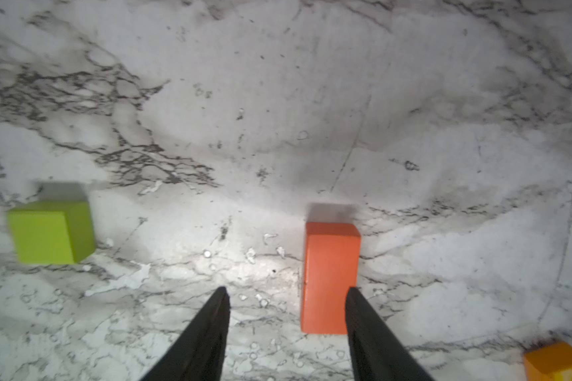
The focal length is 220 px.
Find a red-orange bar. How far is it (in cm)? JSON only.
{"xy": [329, 275], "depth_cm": 12.4}
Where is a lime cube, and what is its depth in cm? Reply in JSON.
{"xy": [51, 232], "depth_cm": 11.9}
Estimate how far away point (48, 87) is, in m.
0.119
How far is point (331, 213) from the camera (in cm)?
13.3
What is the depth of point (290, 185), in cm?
12.9
